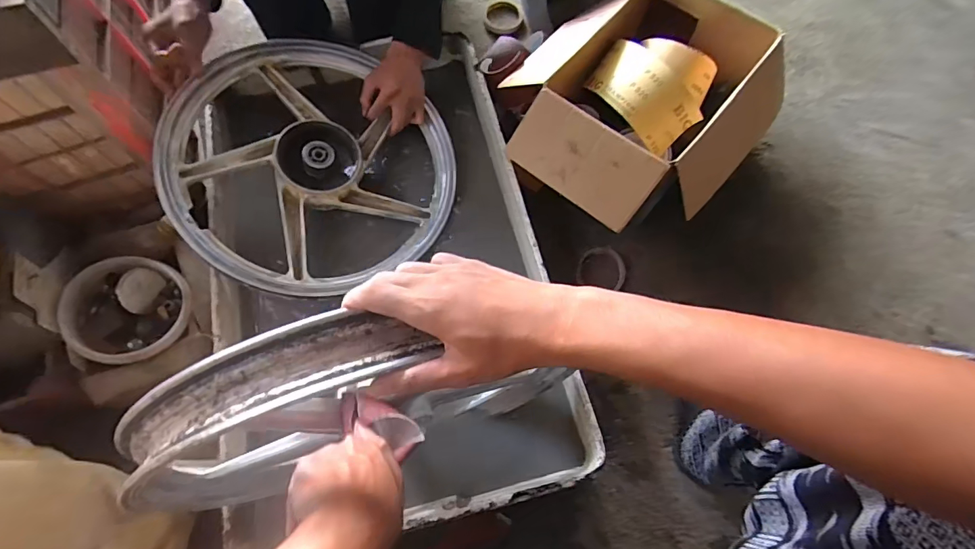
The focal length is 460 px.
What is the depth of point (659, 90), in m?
0.702
